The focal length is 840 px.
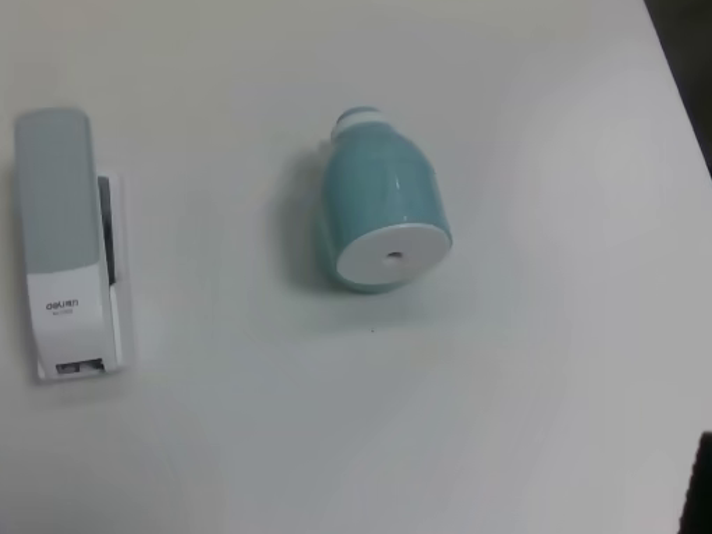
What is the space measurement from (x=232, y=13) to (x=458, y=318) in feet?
0.875

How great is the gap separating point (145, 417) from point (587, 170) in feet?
0.979

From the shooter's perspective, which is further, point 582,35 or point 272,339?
point 582,35

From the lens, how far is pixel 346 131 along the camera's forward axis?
1.436ft

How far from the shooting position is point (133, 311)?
46.6 centimetres

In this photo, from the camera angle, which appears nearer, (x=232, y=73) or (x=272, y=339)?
(x=272, y=339)

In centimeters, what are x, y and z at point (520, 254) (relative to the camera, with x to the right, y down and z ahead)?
(9.5, -0.7, 49.3)

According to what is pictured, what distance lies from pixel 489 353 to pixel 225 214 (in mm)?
174

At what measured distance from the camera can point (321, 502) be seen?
1.377 ft

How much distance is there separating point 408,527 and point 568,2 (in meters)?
0.375

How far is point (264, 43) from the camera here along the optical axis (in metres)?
0.564

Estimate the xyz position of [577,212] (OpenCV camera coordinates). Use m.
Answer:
(0.131, -0.032, 0.508)

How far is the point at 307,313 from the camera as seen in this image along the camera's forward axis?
18.51 inches

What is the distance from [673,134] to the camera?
0.538 m

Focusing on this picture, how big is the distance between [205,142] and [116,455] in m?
0.201

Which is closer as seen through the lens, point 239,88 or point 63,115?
point 63,115

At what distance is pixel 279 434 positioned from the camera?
1.430ft

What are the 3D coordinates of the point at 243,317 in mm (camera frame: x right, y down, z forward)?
(-63, 28, 467)

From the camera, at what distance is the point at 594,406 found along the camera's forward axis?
450 mm

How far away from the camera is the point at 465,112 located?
21.33 inches

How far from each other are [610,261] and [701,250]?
0.053 metres
